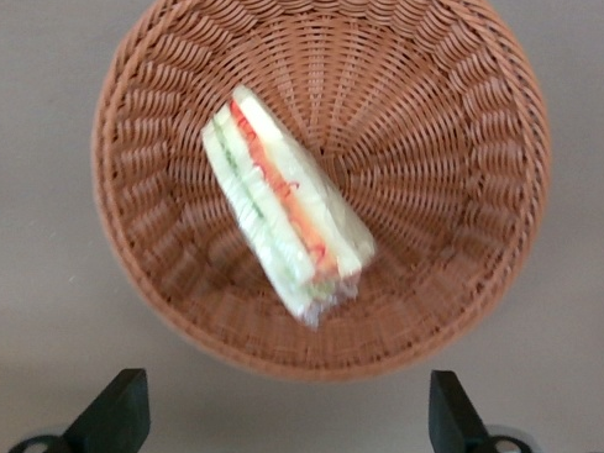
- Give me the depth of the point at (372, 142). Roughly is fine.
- roughly 13 inches
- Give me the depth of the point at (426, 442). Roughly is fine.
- roughly 17 inches
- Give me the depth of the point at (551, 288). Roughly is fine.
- roughly 15 inches
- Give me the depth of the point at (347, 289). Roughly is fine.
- roughly 10 inches
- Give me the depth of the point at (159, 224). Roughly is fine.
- roughly 14 inches
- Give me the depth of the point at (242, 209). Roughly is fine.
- roughly 11 inches
